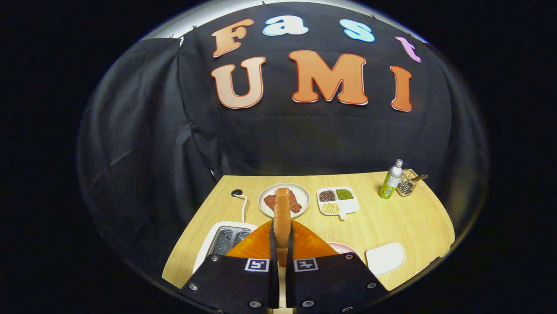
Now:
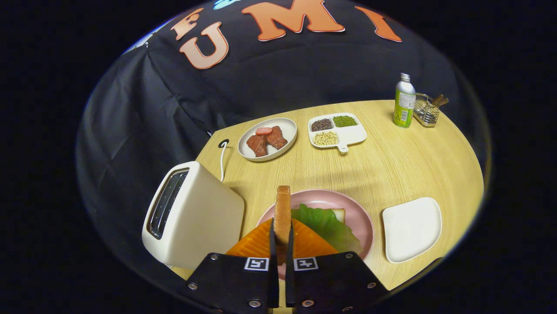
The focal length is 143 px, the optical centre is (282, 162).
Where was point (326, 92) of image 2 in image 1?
[330, 160]
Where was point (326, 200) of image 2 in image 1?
hidden
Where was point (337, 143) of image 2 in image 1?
[339, 212]
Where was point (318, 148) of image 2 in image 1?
[325, 215]
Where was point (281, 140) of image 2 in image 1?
[296, 205]
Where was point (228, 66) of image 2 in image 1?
[253, 115]
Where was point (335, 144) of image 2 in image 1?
[337, 213]
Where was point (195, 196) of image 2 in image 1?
hidden
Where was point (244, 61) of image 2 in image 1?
[270, 116]
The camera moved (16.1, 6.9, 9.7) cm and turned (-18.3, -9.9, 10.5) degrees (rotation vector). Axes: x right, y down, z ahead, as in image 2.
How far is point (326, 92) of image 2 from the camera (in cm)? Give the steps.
In image 1: (330, 160)
Lens distortion: too large to triangulate
Estimated depth ≈ 56.5 cm
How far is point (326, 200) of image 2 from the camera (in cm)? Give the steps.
In image 1: hidden, so can't triangulate
Estimated depth ≈ 25.0 cm
